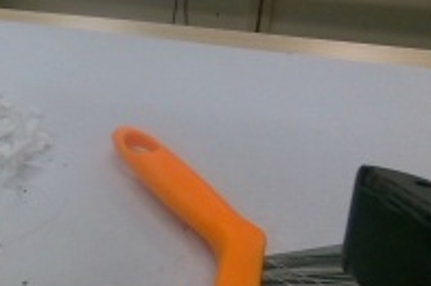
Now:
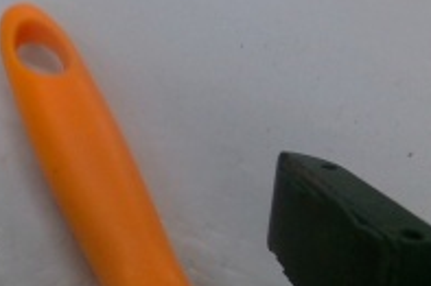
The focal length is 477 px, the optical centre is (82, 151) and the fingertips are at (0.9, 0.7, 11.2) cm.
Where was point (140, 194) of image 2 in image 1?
[217, 198]
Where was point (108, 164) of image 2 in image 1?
[194, 187]
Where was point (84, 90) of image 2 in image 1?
[170, 159]
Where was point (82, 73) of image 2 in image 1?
[165, 150]
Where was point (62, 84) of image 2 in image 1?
[157, 156]
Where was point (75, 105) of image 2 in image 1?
[167, 166]
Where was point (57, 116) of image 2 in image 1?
[158, 172]
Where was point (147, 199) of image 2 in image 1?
[221, 202]
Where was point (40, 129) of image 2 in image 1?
[150, 178]
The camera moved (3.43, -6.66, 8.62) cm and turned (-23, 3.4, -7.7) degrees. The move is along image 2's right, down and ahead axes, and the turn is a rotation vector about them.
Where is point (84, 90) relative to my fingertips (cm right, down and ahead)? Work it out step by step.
Same point in image 1: (170, 159)
Lens distortion: small
Corrected for the turn = (170, 159) rotated by (23, -3.4, 7.7) degrees = (158, -30)
Shift in y = -30 - 90 = -120 px
Pixels from centre = -30 - 151 = -181 px
Depth = (focal length * move down - pixels from centre * move ahead) / shift = (477 * (-6.66) - (-181) * 8.62) / (-120) = (-3176.82 - (-1560.22)) / (-120) = -1616.6 / (-120) = 13.5 cm
Right of the camera = (x - centre x) * depth / focal length = (84 - 82) * 13.5 / 477 = 0.1 cm
Down from the camera = (y - centre y) * depth / focal length = (90 - 151) * 13.5 / 477 = -1.7 cm
From the fingertips = (right, down, depth) - fingertips = (0.1, -1.7, 13.5) - (0.9, 0.7, 11.2) = (-0.8, -2.4, 2.3) cm
Between the fingers? no
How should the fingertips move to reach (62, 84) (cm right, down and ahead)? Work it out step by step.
Same point in image 1: (157, 156)
Lens distortion: small
Corrected for the turn = (157, 156) rotated by (23, -3.4, 7.7) degrees = (145, -35)
Shift in y = -35 - 84 = -119 px
Pixels from centre = -35 - 151 = -186 px
Depth = (focal length * move down - pixels from centre * move ahead) / shift = (477 * (-6.66) - (-186) * 8.62) / (-119) = (-3176.82 - (-1603.32)) / (-119) = -1573.5 / (-119) = 13.2 cm
Right of the camera = (x - centre x) * depth / focal length = (62 - 82) * 13.2 / 477 = -0.6 cm
Down from the camera = (y - centre y) * depth / focal length = (84 - 151) * 13.2 / 477 = -1.9 cm
From the fingertips = (right, down, depth) - fingertips = (-0.6, -1.9, 13.2) - (0.9, 0.7, 11.2) = (-1.5, -2.6, 2.0) cm
Between the fingers? no
